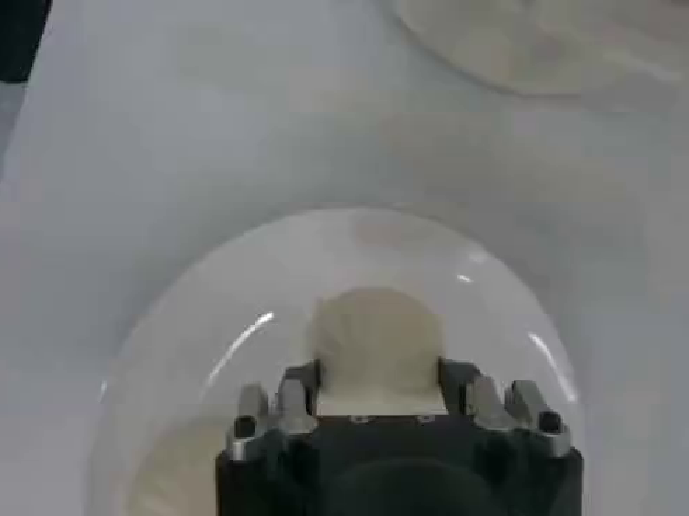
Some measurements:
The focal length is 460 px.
Q1. Out of the point at (142,227) and the point at (681,243), which is closer in? Answer in a sentence.
A1. Comparing the point at (142,227) and the point at (681,243), the smaller distance from the camera belongs to the point at (142,227).

Q2. Which one is more in the foreground, the point at (675,328) or the point at (27,327)? Answer in a sentence.
A2. The point at (675,328) and the point at (27,327) differ in depth, and the closer of them is the point at (27,327).

Q3. Has the point at (531,220) got more than 0.2 meters of space between it and the camera?
A3. Yes.

Q4. Any idea how far the point at (142,227) is from the point at (681,243)? Answer in a sentence.
A4. In the real scene, the point at (142,227) and the point at (681,243) are separated by 0.399 meters, point to point.

Q5. Depth reading at the point at (333,55)? Answer in a sentence.
A5. The distance from the camera to the point at (333,55) is 0.313 meters.

Q6. Is the point at (39,300) less than 0.35 meters away from where the picture was taken?
A6. Yes.

Q7. The point at (531,220) to the point at (39,300), how far? Answer in a sentence.
A7. The distance of the point at (531,220) from the point at (39,300) is about 0.326 meters.

